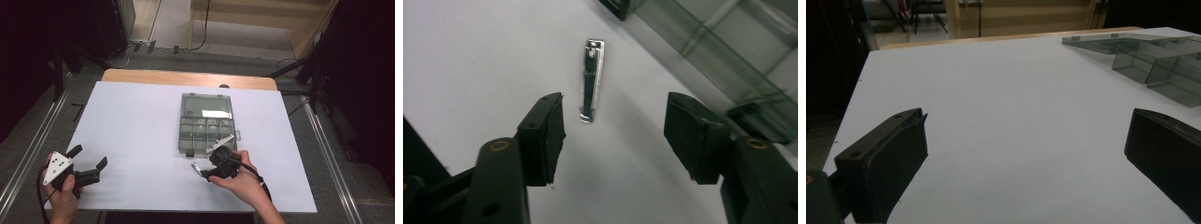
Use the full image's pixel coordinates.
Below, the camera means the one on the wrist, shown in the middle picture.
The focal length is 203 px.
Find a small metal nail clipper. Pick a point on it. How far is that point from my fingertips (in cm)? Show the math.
Where the fingertips would meet: at (616, 123), depth: about 11.2 cm
Small metal nail clipper: at (591, 81), depth: about 13.6 cm
Ahead = object depth - fingertip depth = 13.6 - 11.2 = 2.4 cm
Right of the fingertips: about -1.5 cm
Down from the fingertips: about -2.7 cm
Distance = sqrt(ahead^2 + right^2 + down^2) = sqrt(2.4^2 + (-1.5)^2 + (-2.7)^2) = 3.9 cm
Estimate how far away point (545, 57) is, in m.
0.149
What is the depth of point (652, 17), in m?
0.128
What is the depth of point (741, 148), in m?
0.067
